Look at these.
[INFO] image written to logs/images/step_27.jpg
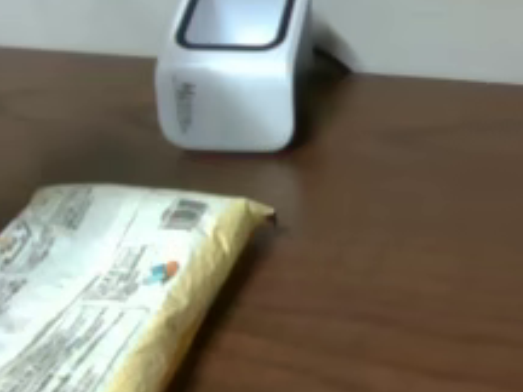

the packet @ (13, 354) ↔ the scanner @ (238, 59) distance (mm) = 243
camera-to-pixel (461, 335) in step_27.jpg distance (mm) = 351
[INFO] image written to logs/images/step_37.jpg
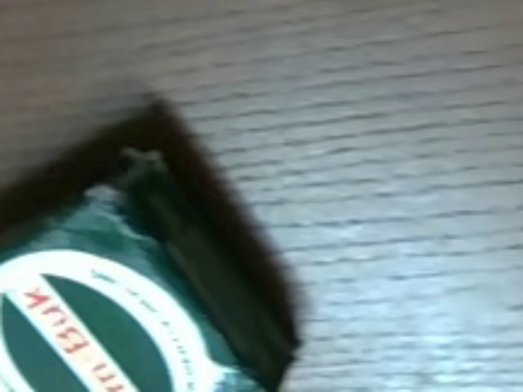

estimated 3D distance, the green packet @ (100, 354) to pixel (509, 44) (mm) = 113
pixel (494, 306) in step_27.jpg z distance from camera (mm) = 366
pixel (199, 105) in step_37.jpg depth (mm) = 185
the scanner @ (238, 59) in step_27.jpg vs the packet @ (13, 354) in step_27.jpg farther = scanner
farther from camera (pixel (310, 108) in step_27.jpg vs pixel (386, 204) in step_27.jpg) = pixel (310, 108) in step_27.jpg
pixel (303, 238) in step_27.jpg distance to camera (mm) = 438
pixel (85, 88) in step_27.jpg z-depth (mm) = 653
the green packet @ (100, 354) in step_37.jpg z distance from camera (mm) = 186
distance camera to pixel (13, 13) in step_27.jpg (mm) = 728
